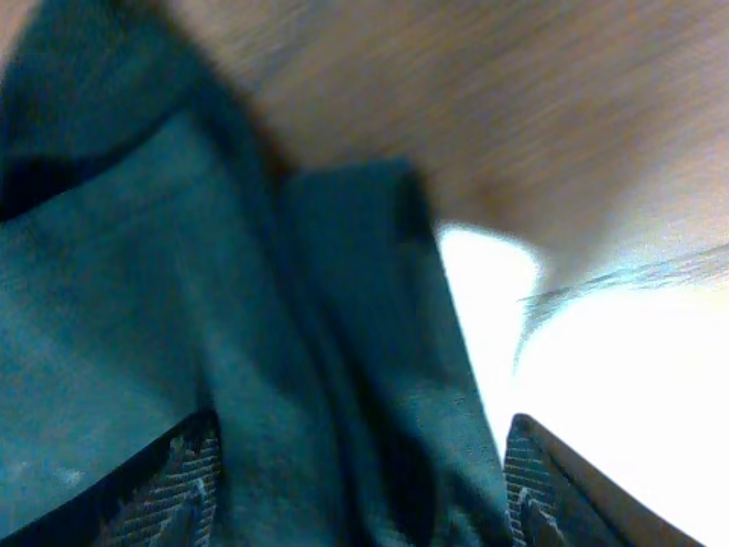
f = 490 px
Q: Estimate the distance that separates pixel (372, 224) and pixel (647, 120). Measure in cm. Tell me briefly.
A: 4.3 centimeters
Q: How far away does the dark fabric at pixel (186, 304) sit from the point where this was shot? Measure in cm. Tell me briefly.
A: 9.2 centimeters.
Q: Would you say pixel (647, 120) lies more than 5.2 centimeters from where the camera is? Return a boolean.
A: true
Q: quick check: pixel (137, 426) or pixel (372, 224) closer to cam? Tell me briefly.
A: That's pixel (372, 224).
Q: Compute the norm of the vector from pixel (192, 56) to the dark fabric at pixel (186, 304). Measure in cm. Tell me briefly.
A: I get 4.4 centimeters.
